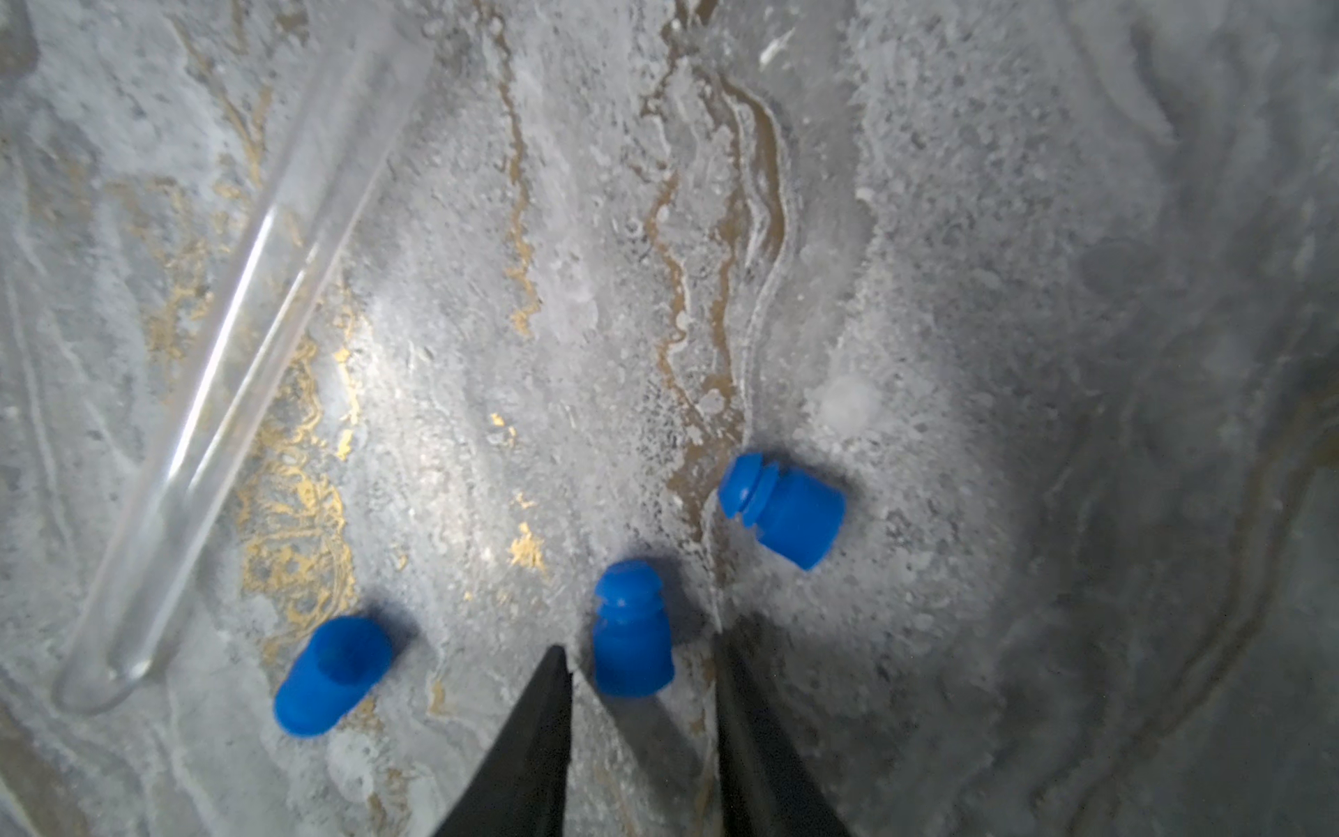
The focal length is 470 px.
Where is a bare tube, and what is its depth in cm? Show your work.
Pixel: (374, 62)
Edge pixels: (194, 345), (277, 384)
Size in the image = √((277 - 194)² + (384 - 345)²) = 92 px
True size ≈ 1.9 cm
Depth = focal length · true size / size in the image = 470 · 1.9 / 92 = 9.7 cm
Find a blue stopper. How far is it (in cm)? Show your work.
Pixel: (341, 664)
Edge pixels: (302, 651), (358, 702)
Size in the image = √((358 - 302)² + (702 - 651)²) = 76 px
True size ≈ 1.5 cm
Depth = focal length · true size / size in the image = 470 · 1.5 / 76 = 9.3 cm
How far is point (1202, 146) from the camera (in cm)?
9.0
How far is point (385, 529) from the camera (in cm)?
10.2
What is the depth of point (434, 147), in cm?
9.4
